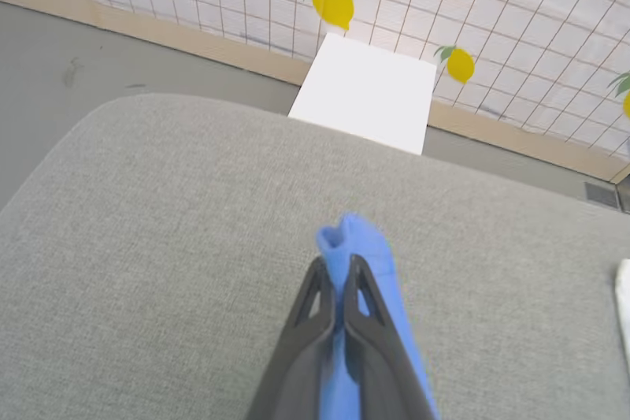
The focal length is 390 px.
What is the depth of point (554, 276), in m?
0.269
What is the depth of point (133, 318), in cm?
22.4
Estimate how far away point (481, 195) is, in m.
0.303
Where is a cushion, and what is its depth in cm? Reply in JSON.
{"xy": [98, 285], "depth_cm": 23.2}
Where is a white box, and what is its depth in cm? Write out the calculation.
Position in the image: (364, 88)
Opposite edges: (308, 73), (429, 109)
Apparent span = √((429 − 308)² + (109 − 73)²) = 126 px
Physical span ≈ 22.2 cm
Distance from the camera = focal length × physical span ÷ apparent span = 390 × 22.2 ÷ 126 = 68.7 cm
